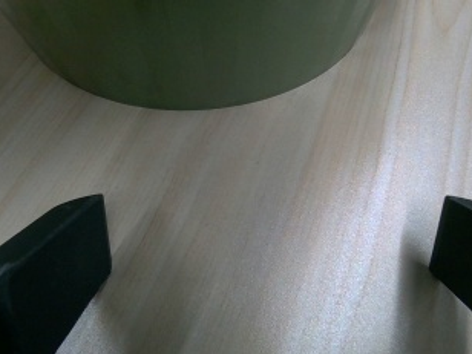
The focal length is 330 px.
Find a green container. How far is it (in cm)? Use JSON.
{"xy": [163, 54], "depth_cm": 10.0}
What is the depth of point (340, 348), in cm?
8.8
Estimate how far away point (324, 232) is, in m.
0.102
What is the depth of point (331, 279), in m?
0.096
